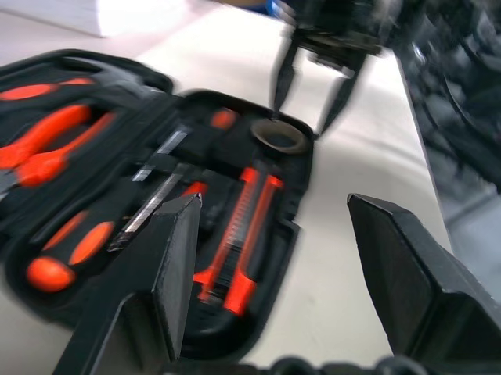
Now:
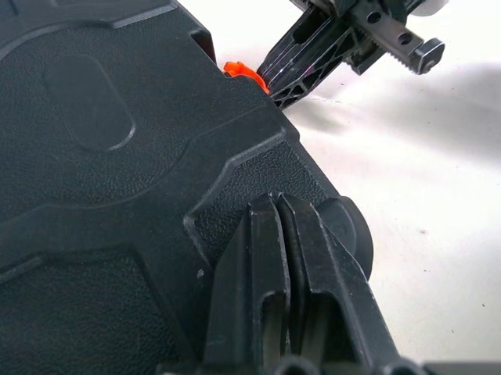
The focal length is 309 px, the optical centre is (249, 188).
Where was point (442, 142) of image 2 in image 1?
[351, 239]
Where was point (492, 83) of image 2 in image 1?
[396, 199]
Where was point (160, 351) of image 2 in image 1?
on the gripper
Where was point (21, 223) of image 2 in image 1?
out of view
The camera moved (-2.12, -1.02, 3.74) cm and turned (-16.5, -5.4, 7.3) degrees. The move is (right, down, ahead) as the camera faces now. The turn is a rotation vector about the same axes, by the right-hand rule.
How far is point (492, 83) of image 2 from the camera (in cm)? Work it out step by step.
In image 1: (396, 199)
Lens distortion: too large to triangulate
Depth by eye: about 22.4 cm
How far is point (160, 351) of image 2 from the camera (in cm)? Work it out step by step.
In image 1: it moves with the camera, so can't triangulate
Depth by eye: about 7.9 cm
